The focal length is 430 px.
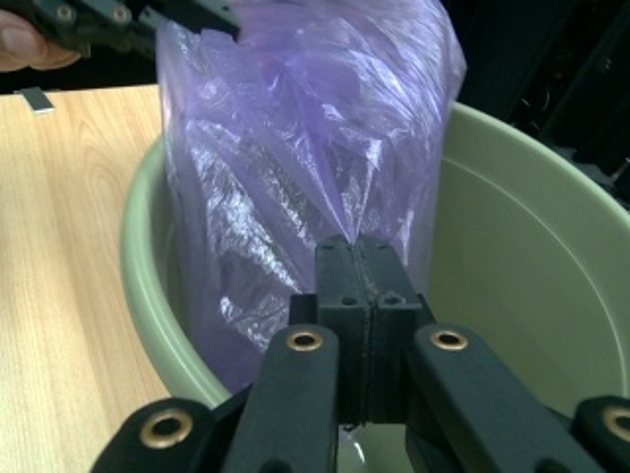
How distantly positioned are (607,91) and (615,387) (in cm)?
213.1

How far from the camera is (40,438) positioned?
0.260m

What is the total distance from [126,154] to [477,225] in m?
0.363

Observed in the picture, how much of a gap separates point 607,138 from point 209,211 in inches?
91.64

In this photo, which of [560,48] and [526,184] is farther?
[560,48]

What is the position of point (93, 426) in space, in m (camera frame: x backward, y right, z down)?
(-0.270, -0.141, 0.121)

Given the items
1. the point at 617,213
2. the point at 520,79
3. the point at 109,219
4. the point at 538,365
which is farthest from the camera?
the point at 520,79

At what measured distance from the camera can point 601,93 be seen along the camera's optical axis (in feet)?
6.048

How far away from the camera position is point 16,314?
1.014ft

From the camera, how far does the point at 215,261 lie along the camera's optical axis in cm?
12.4

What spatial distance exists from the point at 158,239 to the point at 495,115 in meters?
1.694

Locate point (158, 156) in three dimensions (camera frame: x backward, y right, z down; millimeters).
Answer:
(-154, -57, -29)

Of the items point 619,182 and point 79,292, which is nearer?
point 79,292

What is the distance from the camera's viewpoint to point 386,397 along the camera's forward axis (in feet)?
0.260

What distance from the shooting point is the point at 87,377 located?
0.950ft

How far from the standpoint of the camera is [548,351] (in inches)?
8.74

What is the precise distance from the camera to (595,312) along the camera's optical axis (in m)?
0.199

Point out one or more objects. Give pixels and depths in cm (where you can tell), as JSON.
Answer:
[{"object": "bag", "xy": [292, 129]}, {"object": "bucket", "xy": [569, 259], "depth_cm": 21.7}]
